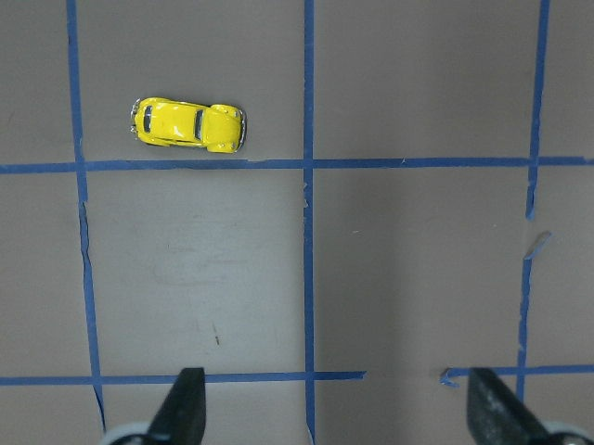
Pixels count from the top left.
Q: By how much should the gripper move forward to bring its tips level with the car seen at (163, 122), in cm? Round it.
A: About 27 centimeters, forward only.
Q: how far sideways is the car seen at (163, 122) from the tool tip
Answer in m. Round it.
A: It's 0.14 meters to the left.
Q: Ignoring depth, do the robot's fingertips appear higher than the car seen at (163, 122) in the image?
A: No.
